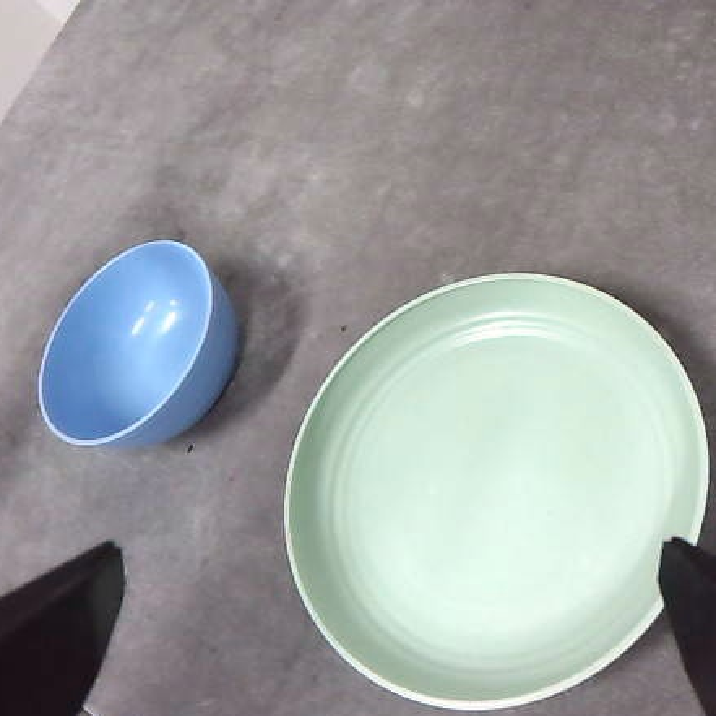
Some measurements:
**Question:** Would the part of the wide mint-green plate located at (499, 455) be in the half of this photo touching the neighbouring image if the neighbour went on the left?
1: no 2: yes
**Answer:** 1

**Question:** In a horizontally flipped, selfie-style version of this photo, is the wide mint-green plate located at (499, 455) on the left or right?
1: left 2: right
**Answer:** 1

**Question:** As a diptych made by cutting this image in two, which panel shows the blue bowl located at (142, 348), right or left?
1: left 2: right
**Answer:** 1

